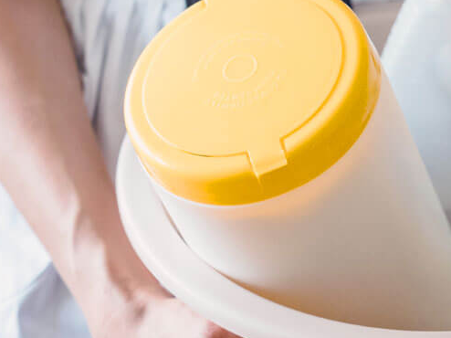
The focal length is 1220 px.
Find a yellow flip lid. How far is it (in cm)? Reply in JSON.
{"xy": [252, 93], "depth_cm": 56.6}
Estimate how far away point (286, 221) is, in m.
0.56
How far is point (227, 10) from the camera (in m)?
0.61
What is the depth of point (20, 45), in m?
0.72
